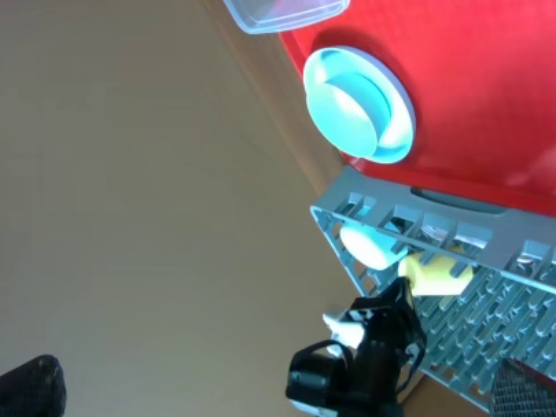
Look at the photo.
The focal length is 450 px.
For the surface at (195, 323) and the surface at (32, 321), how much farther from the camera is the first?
~160 mm
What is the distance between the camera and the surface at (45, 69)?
~630 mm
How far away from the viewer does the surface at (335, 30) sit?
~550 mm
